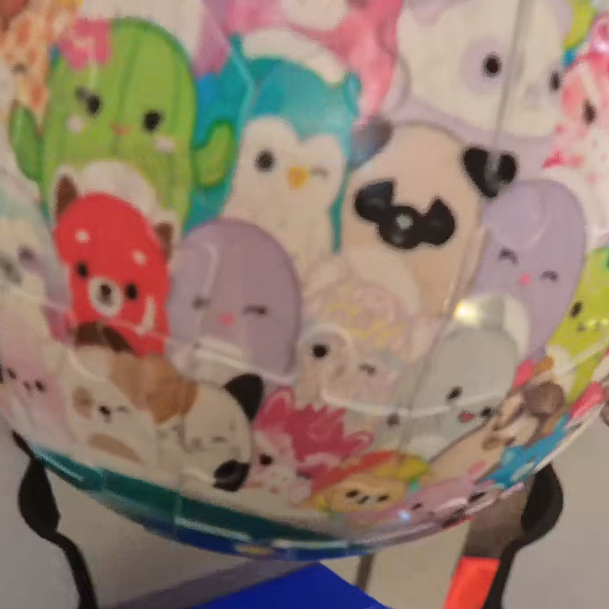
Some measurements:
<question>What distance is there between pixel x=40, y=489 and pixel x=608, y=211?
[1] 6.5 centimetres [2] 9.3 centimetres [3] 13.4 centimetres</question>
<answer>2</answer>
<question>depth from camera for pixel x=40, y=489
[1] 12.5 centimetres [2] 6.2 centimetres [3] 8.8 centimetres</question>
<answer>3</answer>
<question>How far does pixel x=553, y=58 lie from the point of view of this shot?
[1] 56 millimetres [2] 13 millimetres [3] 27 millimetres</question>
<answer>1</answer>
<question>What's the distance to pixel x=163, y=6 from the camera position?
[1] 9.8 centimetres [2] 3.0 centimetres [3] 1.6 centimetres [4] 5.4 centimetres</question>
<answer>4</answer>
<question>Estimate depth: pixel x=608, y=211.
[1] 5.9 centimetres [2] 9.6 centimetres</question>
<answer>1</answer>
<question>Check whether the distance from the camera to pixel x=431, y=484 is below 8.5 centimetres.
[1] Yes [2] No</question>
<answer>1</answer>
